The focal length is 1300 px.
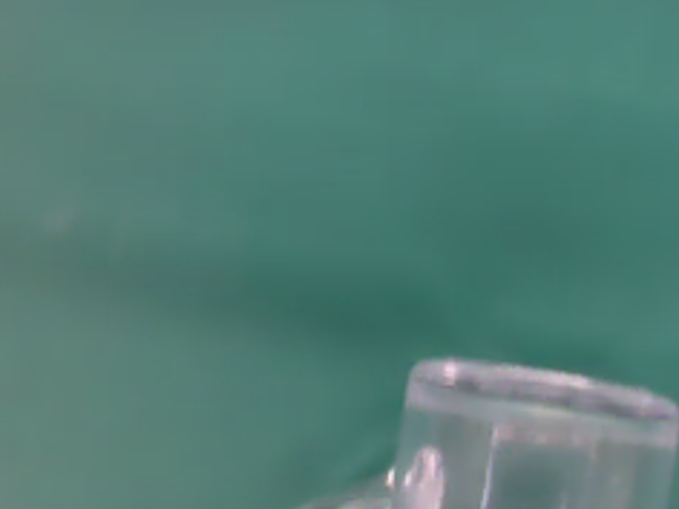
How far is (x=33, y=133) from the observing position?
0.390 metres

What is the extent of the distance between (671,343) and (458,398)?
64 mm

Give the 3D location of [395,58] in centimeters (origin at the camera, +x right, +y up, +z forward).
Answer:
(1.6, 5.6, 37.1)

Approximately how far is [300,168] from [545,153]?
0.070 m

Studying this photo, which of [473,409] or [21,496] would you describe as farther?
[21,496]

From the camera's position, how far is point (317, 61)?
37.5 cm

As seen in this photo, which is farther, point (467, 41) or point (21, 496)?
point (21, 496)

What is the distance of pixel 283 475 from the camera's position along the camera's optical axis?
0.389m

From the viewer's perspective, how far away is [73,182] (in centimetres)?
39.0

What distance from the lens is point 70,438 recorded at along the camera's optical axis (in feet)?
1.305

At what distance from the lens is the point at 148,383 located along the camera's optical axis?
1.287 feet

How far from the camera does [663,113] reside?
1.183 ft

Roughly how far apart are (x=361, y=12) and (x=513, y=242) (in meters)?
0.078

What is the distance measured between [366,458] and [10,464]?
10.3 cm

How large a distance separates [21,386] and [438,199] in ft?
0.434

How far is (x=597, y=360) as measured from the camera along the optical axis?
0.371 m

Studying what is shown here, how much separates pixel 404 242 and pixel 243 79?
0.065 metres

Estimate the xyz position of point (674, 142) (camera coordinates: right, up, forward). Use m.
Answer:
(0.095, 0.032, 0.361)

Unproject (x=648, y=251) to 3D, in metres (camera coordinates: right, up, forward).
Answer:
(0.088, 0.001, 0.365)

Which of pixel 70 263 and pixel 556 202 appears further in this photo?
pixel 70 263

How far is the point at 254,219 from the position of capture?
0.383 m
